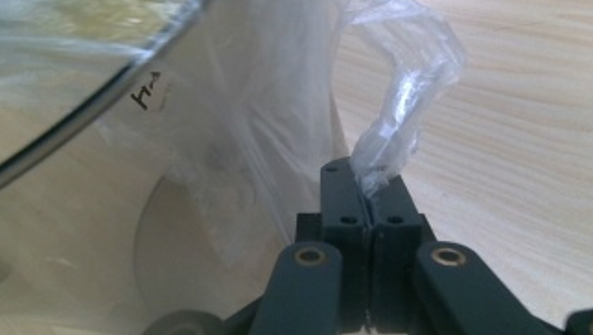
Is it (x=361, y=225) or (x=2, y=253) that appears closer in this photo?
(x=361, y=225)

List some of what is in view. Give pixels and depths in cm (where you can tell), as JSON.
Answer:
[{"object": "small white label", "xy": [150, 91]}, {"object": "bag", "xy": [398, 113], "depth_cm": 13.7}]

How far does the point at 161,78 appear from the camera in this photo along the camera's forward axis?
0.204 metres

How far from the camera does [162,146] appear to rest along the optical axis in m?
0.228

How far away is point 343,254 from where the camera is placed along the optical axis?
0.082 meters

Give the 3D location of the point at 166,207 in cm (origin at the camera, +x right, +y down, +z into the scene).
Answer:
(-7.4, 2.3, 23.6)

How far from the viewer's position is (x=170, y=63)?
0.655ft

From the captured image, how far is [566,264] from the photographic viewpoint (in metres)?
0.168

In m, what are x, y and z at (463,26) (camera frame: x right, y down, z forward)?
(0.111, -0.094, 0.259)

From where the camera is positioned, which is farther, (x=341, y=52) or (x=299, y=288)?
(x=341, y=52)

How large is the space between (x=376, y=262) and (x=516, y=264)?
12.7cm

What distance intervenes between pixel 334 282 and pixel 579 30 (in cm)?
25.2

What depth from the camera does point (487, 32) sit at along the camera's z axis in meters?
0.250

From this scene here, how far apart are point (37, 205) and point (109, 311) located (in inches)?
3.56

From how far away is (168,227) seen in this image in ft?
0.755

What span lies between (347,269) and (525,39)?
0.227 metres

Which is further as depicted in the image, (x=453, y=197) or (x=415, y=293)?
(x=453, y=197)

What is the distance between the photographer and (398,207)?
0.285 feet
